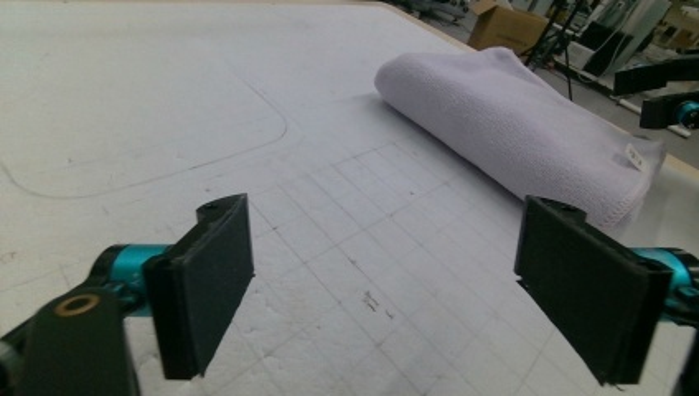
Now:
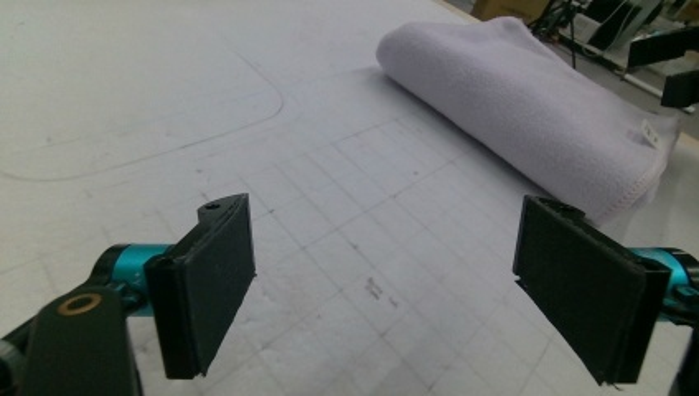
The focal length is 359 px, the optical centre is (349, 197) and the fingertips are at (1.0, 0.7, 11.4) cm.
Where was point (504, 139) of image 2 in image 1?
[495, 161]
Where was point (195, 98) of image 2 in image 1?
[204, 122]
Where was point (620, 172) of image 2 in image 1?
[605, 192]
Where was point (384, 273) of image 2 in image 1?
[381, 286]
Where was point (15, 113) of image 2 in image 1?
[40, 136]
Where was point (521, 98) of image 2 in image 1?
[511, 123]
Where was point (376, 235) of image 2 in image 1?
[373, 251]
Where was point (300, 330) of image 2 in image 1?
[301, 339]
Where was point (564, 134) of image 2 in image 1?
[552, 157]
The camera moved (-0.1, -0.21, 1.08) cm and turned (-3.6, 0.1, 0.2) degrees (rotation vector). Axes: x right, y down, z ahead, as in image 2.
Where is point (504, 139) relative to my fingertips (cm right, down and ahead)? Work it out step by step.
Match in image 1: (495, 161)
Lens distortion: small
With the camera's turn undone = (495, 161) rotated by (3.6, -0.1, -0.2) degrees = (495, 138)
Disparity in x = 495 - 504 = -9 px, too small to triangulate
Estimated depth ~ 22.3 cm
Right of the camera = (x - centre x) * depth / focal length = (504 - 349) * 22.3 / 359 = 9.6 cm
Down from the camera = (y - centre y) * depth / focal length = (139 - 197) * 22.3 / 359 = -3.6 cm
Offset = (right, down, depth) - fingertips = (9.6, -3.6, 22.3) - (1.0, 0.7, 11.4) = (8.6, -4.3, 10.9) cm
Between the fingers? no
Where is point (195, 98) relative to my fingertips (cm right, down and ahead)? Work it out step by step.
Match in image 1: (204, 122)
Lens distortion: small
With the camera's turn undone = (204, 122) rotated by (3.6, -0.1, -0.2) degrees = (201, 99)
Disparity in x = 201 - 195 = 6 px, too small to triangulate
Estimated depth ~ 20.3 cm
Right of the camera = (x - centre x) * depth / focal length = (195 - 349) * 20.3 / 359 = -8.7 cm
Down from the camera = (y - centre y) * depth / focal length = (98 - 197) * 20.3 / 359 = -5.6 cm
Offset = (right, down, depth) - fingertips = (-8.7, -5.6, 20.3) - (1.0, 0.7, 11.4) = (-9.7, -6.3, 8.9) cm
Between the fingers? no
